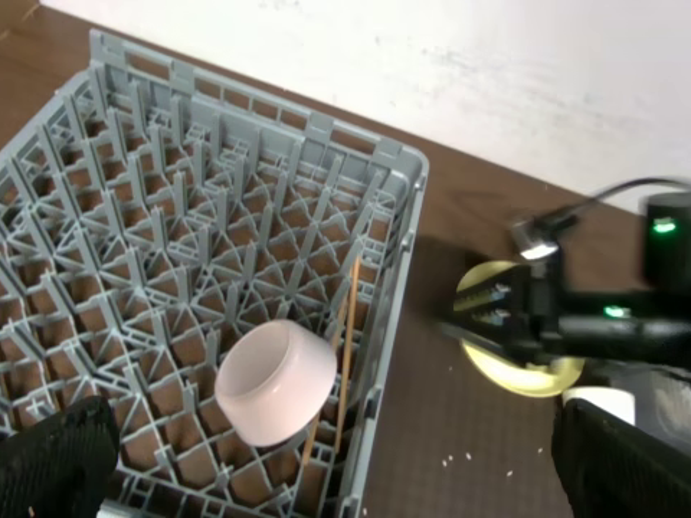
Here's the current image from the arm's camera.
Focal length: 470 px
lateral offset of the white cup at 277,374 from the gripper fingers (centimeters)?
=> Left by 4.4 centimeters.
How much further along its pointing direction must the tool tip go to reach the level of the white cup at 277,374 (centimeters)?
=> Roughly 24.1 centimeters.
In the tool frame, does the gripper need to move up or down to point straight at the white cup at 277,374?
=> Down.
